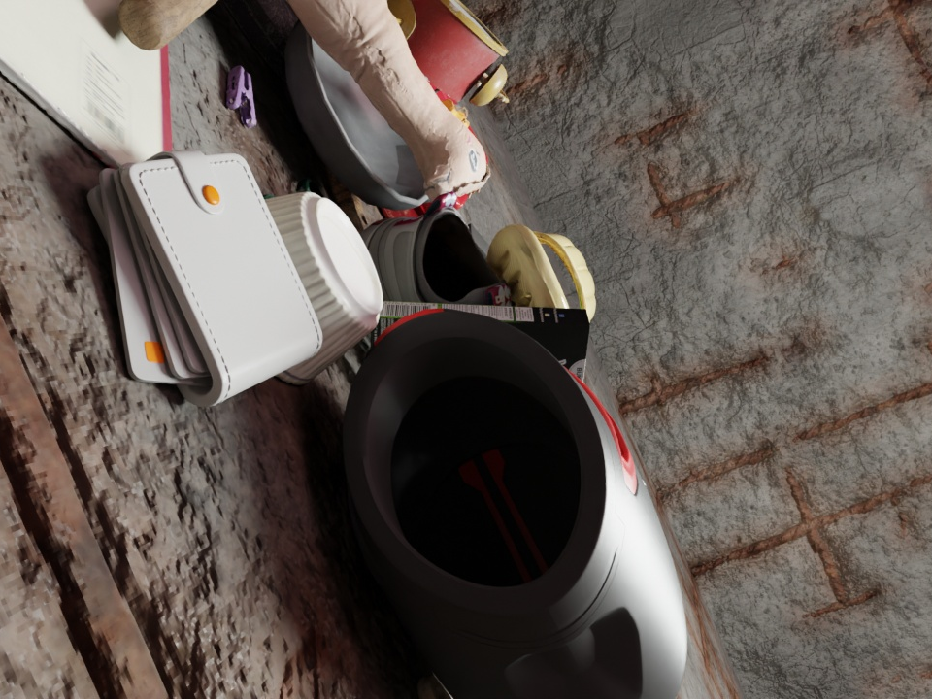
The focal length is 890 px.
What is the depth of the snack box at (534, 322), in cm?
62.5
